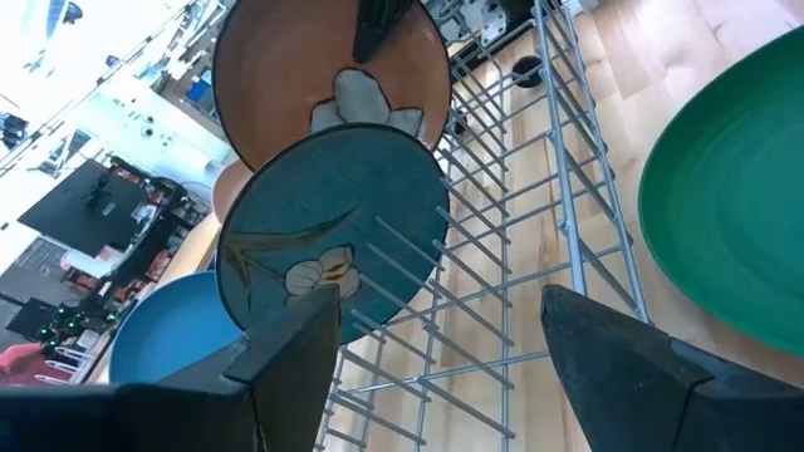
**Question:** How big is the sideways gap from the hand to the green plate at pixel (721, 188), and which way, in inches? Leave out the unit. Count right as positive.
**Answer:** +8.5

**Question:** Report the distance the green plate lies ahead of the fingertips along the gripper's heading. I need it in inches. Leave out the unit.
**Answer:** 7.3

